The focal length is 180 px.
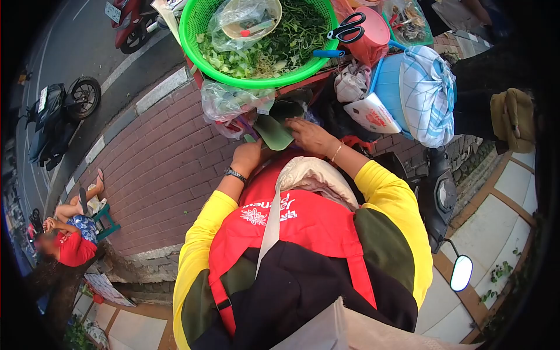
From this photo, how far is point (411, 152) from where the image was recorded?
54.06 inches

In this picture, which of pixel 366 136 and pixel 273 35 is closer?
pixel 273 35

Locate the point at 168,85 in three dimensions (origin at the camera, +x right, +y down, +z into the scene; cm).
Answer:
(-86.6, -70.2, 111.0)

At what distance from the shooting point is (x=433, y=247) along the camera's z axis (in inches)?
16.20

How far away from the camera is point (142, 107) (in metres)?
1.15

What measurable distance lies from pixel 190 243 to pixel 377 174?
1.521 feet

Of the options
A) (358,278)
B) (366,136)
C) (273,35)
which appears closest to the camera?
(358,278)

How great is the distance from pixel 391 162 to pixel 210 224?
992 millimetres

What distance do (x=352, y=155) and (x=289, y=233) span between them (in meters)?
0.29

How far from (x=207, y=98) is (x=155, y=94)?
4.063 ft

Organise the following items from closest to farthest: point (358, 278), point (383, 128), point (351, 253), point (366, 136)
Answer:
1. point (358, 278)
2. point (351, 253)
3. point (383, 128)
4. point (366, 136)

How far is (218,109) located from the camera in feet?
1.26

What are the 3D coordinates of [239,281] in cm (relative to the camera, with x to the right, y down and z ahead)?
(-4.9, 14.1, 20.1)

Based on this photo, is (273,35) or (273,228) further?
(273,35)

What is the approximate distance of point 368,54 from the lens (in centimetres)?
35.9

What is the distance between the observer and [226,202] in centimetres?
42.4

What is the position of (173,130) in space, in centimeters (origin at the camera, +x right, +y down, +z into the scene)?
(-82.7, -34.0, 123.2)

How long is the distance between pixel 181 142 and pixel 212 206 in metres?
1.07

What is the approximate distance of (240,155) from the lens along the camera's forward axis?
0.50m

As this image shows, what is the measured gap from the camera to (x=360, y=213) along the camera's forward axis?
9.67 inches

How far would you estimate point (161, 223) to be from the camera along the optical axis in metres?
1.46

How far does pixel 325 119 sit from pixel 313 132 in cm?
16.6
